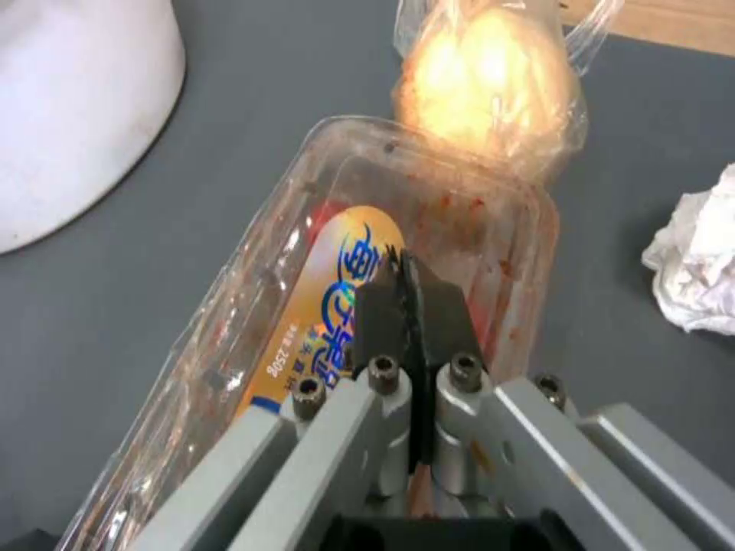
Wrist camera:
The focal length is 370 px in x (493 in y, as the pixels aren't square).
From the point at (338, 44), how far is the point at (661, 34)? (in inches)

I get 7.3 in.

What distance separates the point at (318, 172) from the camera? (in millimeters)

I'd say 192 mm.

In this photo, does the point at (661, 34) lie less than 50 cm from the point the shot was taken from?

yes

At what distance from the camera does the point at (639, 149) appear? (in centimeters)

I'd say 17.0 cm.

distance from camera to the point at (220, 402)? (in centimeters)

Around 14.9 cm.

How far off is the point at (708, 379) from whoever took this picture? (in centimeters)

12.6 cm from the camera.

